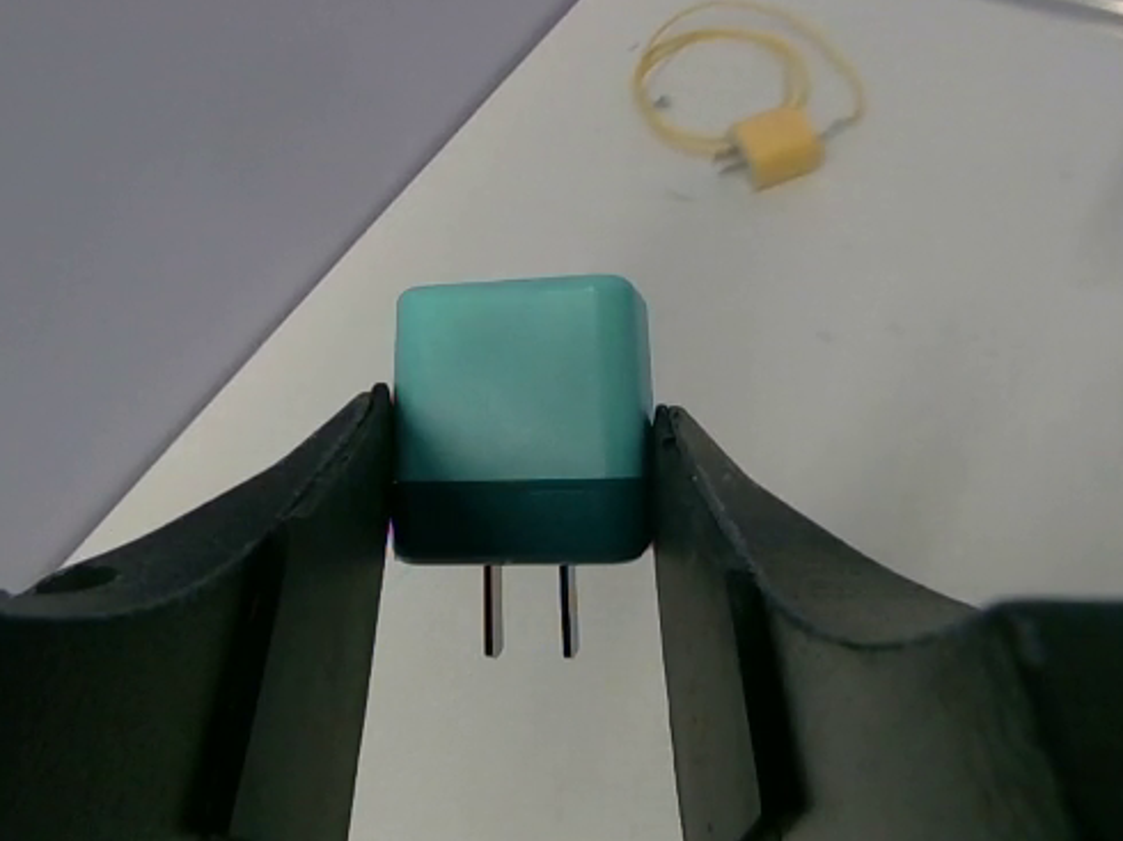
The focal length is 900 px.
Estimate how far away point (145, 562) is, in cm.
8.0
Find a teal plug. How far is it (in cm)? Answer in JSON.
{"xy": [525, 372], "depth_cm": 14.0}
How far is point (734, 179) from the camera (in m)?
0.566
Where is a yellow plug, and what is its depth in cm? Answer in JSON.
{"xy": [780, 147], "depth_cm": 53.9}
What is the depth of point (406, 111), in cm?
58.8
